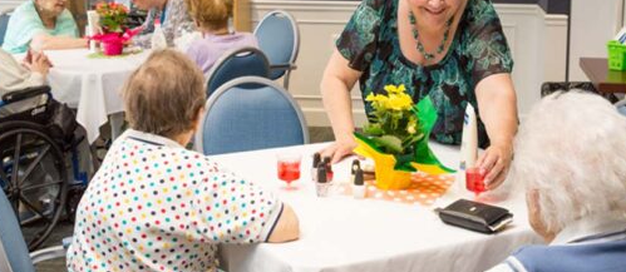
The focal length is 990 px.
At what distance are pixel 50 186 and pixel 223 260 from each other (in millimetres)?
2219

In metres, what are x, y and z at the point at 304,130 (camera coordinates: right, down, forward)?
(-0.03, -0.02, 3.23)

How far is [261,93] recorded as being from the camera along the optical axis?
126 inches

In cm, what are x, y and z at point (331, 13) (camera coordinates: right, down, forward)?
(13, -83, 665)

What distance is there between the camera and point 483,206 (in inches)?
90.3

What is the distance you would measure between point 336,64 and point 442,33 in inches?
14.5

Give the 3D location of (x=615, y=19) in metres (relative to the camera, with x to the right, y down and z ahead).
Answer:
(1.58, -0.61, 5.17)

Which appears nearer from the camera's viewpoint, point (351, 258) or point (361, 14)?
point (351, 258)

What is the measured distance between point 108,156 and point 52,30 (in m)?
3.37

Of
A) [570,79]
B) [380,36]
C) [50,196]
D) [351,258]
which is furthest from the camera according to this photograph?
[570,79]

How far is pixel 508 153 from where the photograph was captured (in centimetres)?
259

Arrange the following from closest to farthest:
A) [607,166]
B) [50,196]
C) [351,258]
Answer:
1. [607,166]
2. [351,258]
3. [50,196]

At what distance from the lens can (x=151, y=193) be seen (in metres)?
2.09

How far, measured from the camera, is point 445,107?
9.57 ft

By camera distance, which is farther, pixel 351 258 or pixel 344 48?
pixel 344 48

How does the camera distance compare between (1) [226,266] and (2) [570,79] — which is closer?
(1) [226,266]

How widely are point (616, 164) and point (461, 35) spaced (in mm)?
1240

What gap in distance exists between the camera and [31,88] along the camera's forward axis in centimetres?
421

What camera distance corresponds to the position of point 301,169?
2706 millimetres

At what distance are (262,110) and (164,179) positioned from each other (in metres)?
1.13

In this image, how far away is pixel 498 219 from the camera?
7.28 feet

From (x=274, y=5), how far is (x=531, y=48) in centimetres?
173

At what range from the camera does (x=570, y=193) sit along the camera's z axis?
5.70 feet
